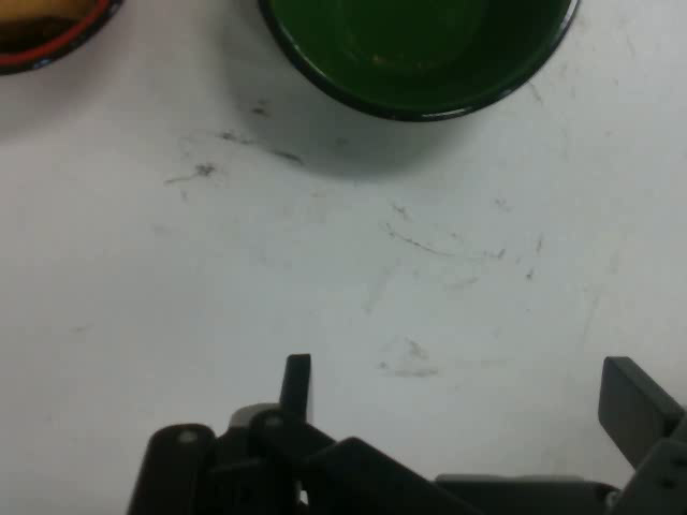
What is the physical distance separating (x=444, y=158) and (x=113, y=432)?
24.2 centimetres

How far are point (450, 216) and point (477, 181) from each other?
0.02 meters

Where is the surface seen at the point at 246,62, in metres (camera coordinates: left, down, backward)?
(0.054, -0.108, -0.361)

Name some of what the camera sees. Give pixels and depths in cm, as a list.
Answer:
- red bowl (43, 37): 32.4 cm
- green bowl (420, 63): 35.3 cm

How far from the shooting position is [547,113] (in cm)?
36.5

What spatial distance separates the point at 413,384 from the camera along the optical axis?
370 mm

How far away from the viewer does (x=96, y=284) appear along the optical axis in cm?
36.5

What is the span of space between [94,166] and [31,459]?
0.553 ft

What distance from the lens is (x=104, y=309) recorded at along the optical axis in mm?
366

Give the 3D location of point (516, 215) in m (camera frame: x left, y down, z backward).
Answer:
(-0.097, -0.024, -0.367)

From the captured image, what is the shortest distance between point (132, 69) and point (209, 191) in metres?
0.08

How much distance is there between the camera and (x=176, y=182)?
36.4 centimetres

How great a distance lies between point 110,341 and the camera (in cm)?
36.6

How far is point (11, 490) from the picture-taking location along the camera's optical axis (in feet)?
1.21

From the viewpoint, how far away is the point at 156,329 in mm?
366
